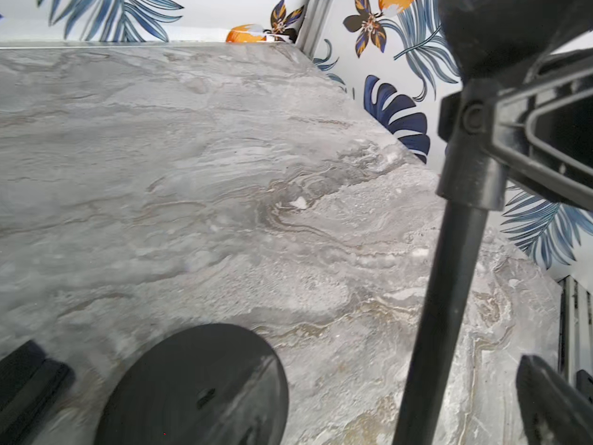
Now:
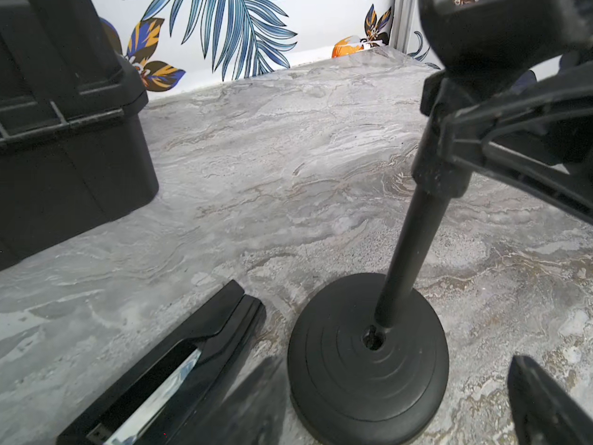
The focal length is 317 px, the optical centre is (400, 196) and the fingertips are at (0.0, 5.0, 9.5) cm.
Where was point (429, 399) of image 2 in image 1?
out of view
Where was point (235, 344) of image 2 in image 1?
[21, 429]
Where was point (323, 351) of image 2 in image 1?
[145, 417]
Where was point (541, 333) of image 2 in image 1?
[379, 380]
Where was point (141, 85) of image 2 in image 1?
out of view
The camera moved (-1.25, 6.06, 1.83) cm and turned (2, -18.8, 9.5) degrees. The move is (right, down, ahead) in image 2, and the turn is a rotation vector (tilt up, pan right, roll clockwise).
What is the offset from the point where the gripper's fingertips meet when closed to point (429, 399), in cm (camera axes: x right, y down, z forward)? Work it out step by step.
Same point in image 1: out of view, so can't triangulate
Depth ≈ 20.7 cm
Right of the camera ≈ 1.9 cm
Down from the camera ≈ 12.5 cm
Offset = (right, down, depth) - fingertips = (1.9, 12.5, 20.7) - (0.0, 5.0, 9.5) = (1.9, 7.5, 11.2) cm
Between the fingers? no
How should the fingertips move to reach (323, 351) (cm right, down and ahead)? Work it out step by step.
Same point in image 1: (145, 417)
Lens distortion: small
Corrected for the turn = (145, 417) rotated by (-2, 18.8, -9.5) degrees = (313, 423)
Disparity in y = 423 - 351 = 72 px
Pixels from centre = 423 - 196 = 227 px
Depth = (focal length × move down - pixels from centre × move ahead) / disparity = (317 × 6.06 - 227 × 1.83) / 72 = (1921.02 - 415.41) / 72 = 1505.61 / 72 = 20.9 cm
Right of the camera ≈ -5.1 cm
Down from the camera ≈ 9.6 cm
Offset = (right, down, depth) - fingertips = (-5.1, 9.6, 20.9) - (0.0, 5.0, 9.5) = (-5.1, 4.6, 11.4) cm
Between the fingers? no
